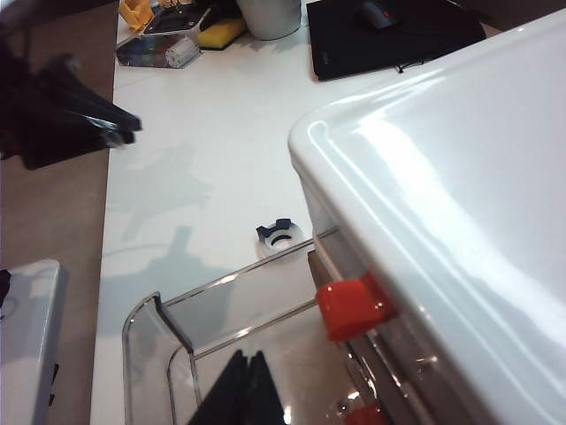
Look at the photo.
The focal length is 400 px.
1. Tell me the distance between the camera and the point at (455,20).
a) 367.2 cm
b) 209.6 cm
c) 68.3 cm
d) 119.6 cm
c)
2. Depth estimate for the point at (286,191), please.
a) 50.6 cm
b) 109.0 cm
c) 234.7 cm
a)
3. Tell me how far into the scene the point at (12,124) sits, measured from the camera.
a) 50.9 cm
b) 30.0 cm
b)
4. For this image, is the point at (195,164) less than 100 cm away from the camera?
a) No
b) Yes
b)
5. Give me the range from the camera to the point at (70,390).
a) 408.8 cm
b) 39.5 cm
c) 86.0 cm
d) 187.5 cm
b)
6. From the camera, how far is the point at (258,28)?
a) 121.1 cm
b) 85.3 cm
b)
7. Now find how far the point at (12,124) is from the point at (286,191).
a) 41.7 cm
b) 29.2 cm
b)
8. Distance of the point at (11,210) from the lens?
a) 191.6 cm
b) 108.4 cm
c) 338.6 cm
a)
